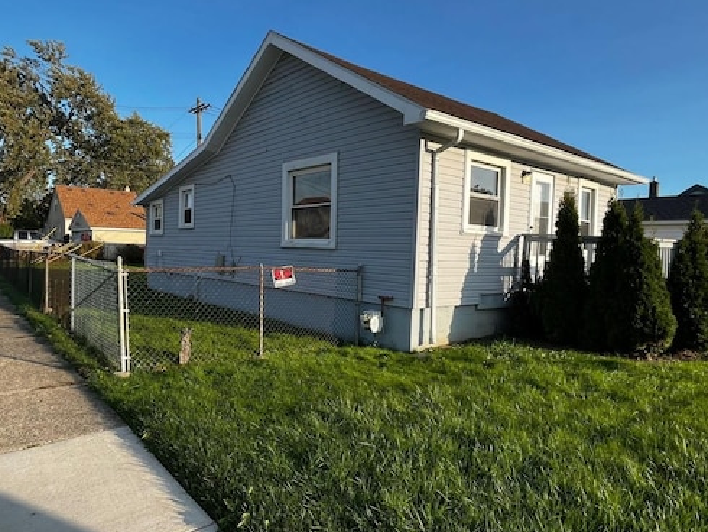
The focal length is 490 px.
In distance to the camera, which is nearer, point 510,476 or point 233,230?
point 510,476

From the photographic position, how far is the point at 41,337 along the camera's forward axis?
7.25 meters

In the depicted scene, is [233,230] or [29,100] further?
[29,100]

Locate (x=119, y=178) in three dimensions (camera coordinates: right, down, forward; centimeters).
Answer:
(-2176, -810, 4418)

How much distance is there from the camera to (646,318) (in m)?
6.64

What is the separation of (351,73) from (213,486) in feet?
19.4

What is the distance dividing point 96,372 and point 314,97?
5502 millimetres

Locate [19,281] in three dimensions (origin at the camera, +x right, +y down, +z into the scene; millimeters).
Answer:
(-9511, 429, 13313)

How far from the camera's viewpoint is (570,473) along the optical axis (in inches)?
124

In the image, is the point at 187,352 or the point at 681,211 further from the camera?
the point at 681,211

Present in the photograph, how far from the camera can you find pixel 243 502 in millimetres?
2795

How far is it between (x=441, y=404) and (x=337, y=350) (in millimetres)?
2544

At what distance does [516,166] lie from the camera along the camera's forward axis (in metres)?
8.26

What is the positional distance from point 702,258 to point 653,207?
2323 centimetres

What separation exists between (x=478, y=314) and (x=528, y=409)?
11.5 feet

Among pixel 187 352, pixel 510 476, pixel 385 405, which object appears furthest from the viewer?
pixel 187 352

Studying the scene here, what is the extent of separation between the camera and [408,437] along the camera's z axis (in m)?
3.63

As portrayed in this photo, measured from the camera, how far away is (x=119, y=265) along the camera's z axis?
213 inches

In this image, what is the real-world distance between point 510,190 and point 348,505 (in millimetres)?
6461

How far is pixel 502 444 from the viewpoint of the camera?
3.53m

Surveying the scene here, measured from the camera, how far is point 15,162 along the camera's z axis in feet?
124

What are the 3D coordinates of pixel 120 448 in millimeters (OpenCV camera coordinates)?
(-1765, 1382, 3597)

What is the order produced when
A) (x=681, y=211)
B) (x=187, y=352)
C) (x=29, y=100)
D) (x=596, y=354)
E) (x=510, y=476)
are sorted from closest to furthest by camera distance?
1. (x=510, y=476)
2. (x=187, y=352)
3. (x=596, y=354)
4. (x=681, y=211)
5. (x=29, y=100)
